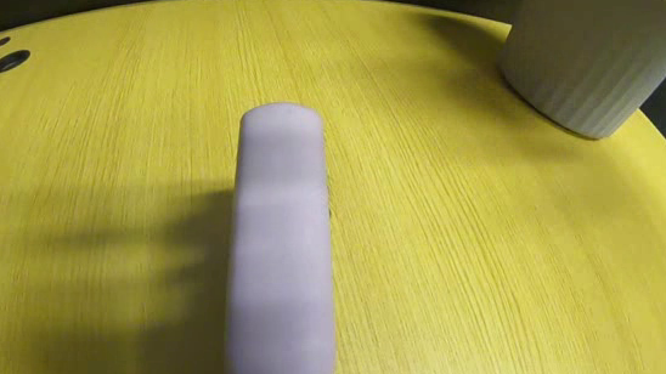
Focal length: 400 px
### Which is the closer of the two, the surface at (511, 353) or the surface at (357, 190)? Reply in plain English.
In the depth comparison of the surface at (511, 353) and the surface at (357, 190), the closer one is the surface at (511, 353).

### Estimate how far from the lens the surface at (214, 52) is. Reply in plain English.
The surface at (214, 52) is at a depth of 36.3 cm.

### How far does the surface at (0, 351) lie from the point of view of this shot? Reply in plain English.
Measured from the camera, the surface at (0, 351) is 14.0 cm away.

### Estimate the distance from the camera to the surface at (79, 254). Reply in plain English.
In camera coordinates, the surface at (79, 254) has a depth of 19.5 cm.

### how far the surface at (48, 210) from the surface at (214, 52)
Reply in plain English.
The direct distance between the surface at (48, 210) and the surface at (214, 52) works out to 24.1 cm.

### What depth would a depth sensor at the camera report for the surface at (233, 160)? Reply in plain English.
The depth of the surface at (233, 160) is 26.8 cm.

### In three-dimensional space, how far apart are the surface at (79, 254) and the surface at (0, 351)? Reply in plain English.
The surface at (79, 254) and the surface at (0, 351) are 8.7 cm apart.

